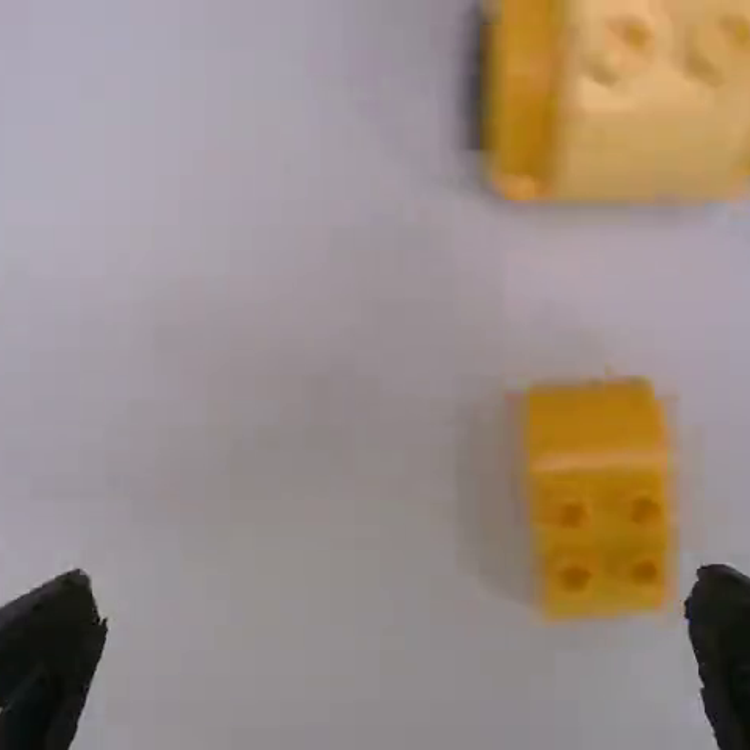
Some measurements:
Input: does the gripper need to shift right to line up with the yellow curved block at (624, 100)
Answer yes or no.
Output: yes
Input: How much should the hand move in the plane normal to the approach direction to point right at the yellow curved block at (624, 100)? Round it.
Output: right: 0.04 m, up: 0.07 m
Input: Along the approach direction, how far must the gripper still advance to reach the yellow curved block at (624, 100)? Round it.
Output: ~0.04 m
